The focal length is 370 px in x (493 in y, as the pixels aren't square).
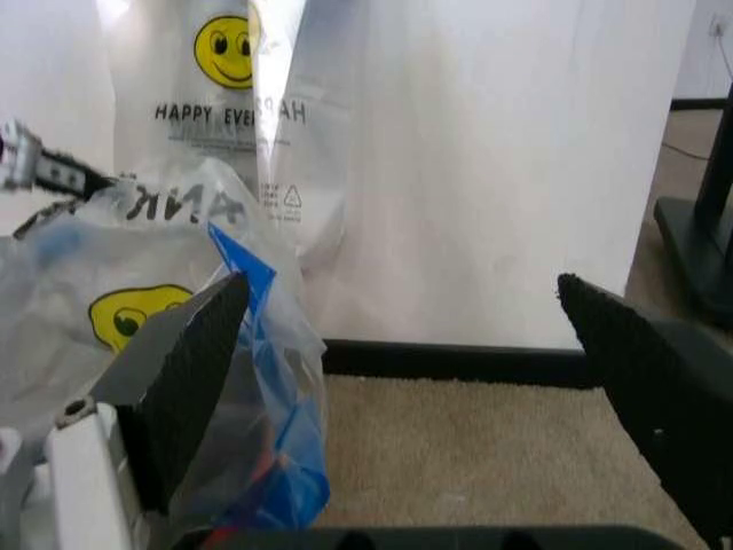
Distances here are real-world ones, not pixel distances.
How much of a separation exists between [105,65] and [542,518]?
71.1 centimetres

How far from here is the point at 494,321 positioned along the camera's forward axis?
0.56 m

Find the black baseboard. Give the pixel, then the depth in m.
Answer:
[458, 361], 0.590 m

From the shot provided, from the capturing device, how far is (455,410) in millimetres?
560

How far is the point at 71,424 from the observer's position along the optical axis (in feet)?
0.21

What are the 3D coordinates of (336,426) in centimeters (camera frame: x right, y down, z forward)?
(-3.8, 16.7, 55.0)

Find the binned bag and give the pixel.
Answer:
[150,298]

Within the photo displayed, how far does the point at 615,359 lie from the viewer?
9.5 centimetres

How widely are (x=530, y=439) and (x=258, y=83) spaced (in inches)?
19.12

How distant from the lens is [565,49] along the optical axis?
0.43m

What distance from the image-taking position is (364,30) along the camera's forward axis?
45.1 centimetres

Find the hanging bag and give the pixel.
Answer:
(241, 91)

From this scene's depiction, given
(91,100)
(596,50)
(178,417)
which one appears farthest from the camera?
(91,100)

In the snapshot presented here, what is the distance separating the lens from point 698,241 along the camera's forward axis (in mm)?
776

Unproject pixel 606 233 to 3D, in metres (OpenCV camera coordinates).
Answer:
(0.334, -0.044, 0.502)

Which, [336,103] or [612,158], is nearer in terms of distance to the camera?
[336,103]

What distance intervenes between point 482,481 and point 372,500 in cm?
14.2

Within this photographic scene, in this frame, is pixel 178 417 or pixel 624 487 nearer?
pixel 178 417

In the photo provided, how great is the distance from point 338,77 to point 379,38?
10.8cm

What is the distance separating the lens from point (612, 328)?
9.6 centimetres
